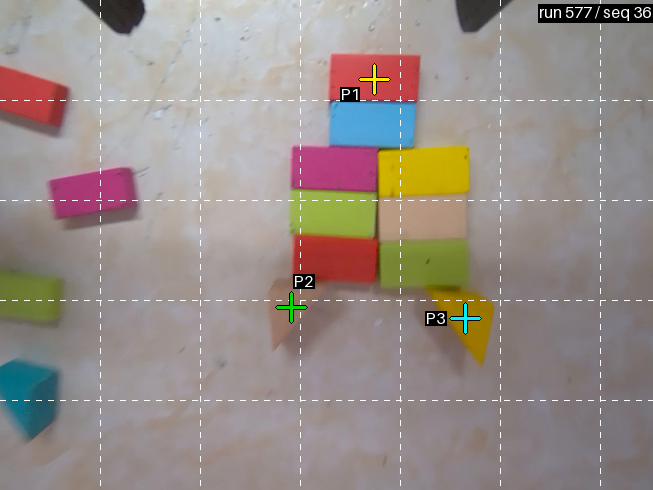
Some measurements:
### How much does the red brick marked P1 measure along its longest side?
2.4 in

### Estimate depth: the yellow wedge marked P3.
9.3 in

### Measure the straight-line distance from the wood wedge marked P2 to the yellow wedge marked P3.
4.5 in

